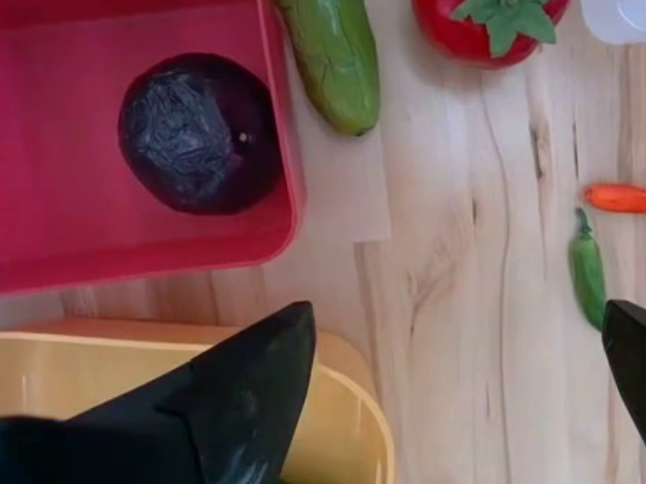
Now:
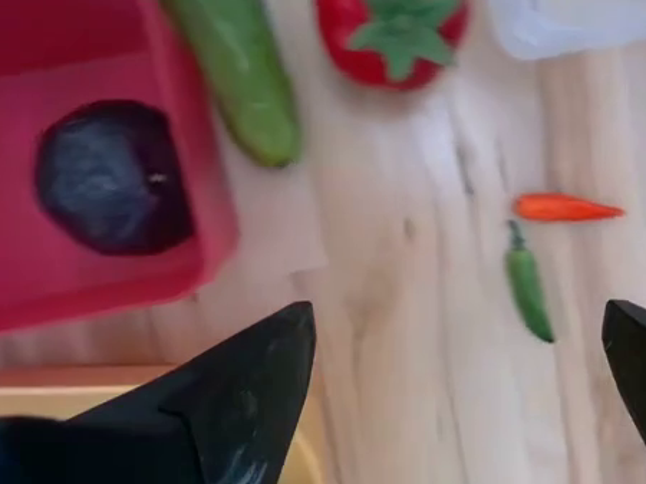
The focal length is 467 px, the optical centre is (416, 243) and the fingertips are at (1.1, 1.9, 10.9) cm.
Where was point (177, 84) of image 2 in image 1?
[271, 42]
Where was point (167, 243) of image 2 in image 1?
[242, 204]
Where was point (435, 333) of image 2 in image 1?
[492, 316]
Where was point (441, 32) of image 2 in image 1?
[544, 8]
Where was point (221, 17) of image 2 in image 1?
out of view
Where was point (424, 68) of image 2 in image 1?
[522, 44]
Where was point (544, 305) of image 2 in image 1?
[603, 296]
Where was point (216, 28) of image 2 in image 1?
out of view
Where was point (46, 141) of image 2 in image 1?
[135, 90]
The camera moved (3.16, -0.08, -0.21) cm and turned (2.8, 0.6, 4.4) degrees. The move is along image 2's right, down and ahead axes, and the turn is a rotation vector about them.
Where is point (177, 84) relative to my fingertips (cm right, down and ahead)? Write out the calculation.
Match in image 1: (271, 42)
Lens distortion: small
Corrected for the turn = (271, 42) rotated by (-2.8, -0.6, -4.4) degrees = (255, 79)
Disparity in x = 255 - 177 = 78 px
Pixels from centre = 255 - 416 = -161 px
Depth = (focal length * move right - pixels from centre * move ahead) / disparity = (467 * 3.16 - (-161) * (-0.21)) / 78 = (1475.72 - 33.81) / 78 = 1441.91 / 78 = 18.5 cm
Right of the camera = (x - centre x) * depth / focal length = (177 - 416) * 18.5 / 467 = -9.5 cm
Down from the camera = (y - centre y) * depth / focal length = (84 - 243) * 18.5 / 467 = -6.3 cm
Offset = (right, down, depth) - fingertips = (-9.5, -6.3, 18.5) - (1.1, 1.9, 10.9) = (-10.6, -8.2, 7.6) cm
Is that point where the fingertips would close? no
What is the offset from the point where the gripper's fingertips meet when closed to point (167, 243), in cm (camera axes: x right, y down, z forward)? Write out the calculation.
Match in image 1: (242, 204)
Lens distortion: small
Corrected for the turn = (242, 204) rotated by (-2.8, -0.6, -4.4) degrees = (235, 240)
Disparity in x = 235 - 167 = 68 px
Pixels from centre = 235 - 416 = -181 px
Depth = (focal length * move right - pixels from centre * move ahead) / disparity = (467 * 3.16 - (-181) * (-0.21)) / 68 = (1475.72 - 38.01) / 68 = 1437.71 / 68 = 21.1 cm
Right of the camera = (x - centre x) * depth / focal length = (167 - 416) * 21.1 / 467 = -11.3 cm
Down from the camera = (y - centre y) * depth / focal length = (243 - 243) * 21.1 / 467 = 0.0 cm
Offset = (right, down, depth) - fingertips = (-11.3, 0.0, 21.1) - (1.1, 1.9, 10.9) = (-12.4, -1.9, 10.2) cm
Is that point where the fingertips would close? no
